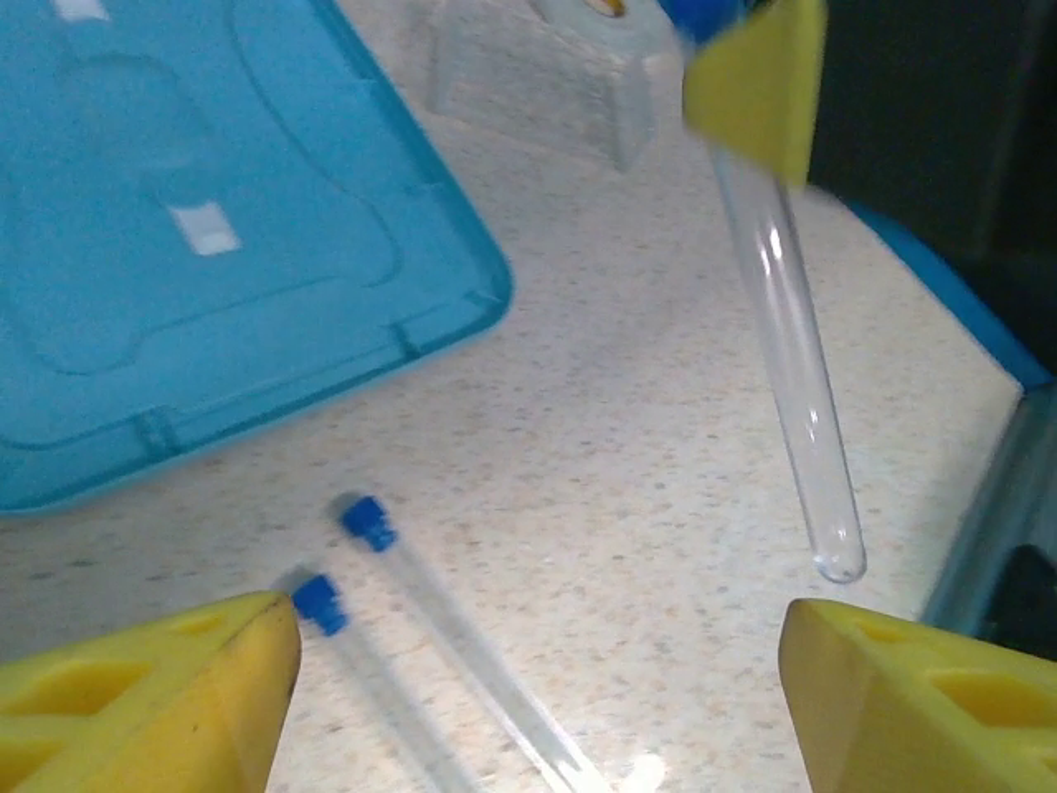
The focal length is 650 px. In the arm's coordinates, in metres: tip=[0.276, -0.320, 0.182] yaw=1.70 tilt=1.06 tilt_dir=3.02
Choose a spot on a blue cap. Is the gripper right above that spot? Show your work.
Blue cap: at (365, 519)
Spot straight below the gripper: (346, 709)
Offset right in the picture ≈ -0.004 m
Offset up in the picture ≈ 0.066 m
Picture right, in the arm's axes = (cos(yaw), sin(yaw)) = (cos(1.70), sin(1.70)) = (-0.129, 0.992)
Picture up, in the arm's axes = (-sin(yaw), cos(yaw)) = (-0.992, -0.129)
Move = offset right * picture right + offset up * picture up = -0.004 * (-0.129, 0.992) + 0.066 * (-0.992, -0.129) = (-0.065, -0.012) m
Target = tip + move = (0.276, -0.320) + (-0.065, -0.012) = (0.211, -0.332) m
Length of the move = sqrt((-0.065)^2 + (-0.012)^2) = 0.066 m
Lined up (within 0.02 m)? 0.066 >= 0.02, so no
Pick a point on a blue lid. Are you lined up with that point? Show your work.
Blue lid: at (240, 238)
Spot straight below the gripper: (346, 709)
Offset right in the picture ≈ -0.077 m
Offset up in the picture ≈ 0.184 m
Picture right, in the arm's axes = (cos(yaw), sin(yaw)) = (cos(1.70), sin(1.70)) = (-0.129, 0.992)
Picture up, in the arm's axes = (-sin(yaw), cos(yaw)) = (-0.992, -0.129)
Move = offset right * picture right + offset up * picture up = -0.077 * (-0.129, 0.992) + 0.184 * (-0.992, -0.129) = (-0.173, -0.100) m
Target = tip + move = (0.276, -0.320) + (-0.173, -0.100) = (0.103, -0.420) m
Length of the move = sqrt((-0.173)^2 + (-0.100)^2) = 0.200 m
Lined up (within 0.02 m)? 0.200 >= 0.02, so no
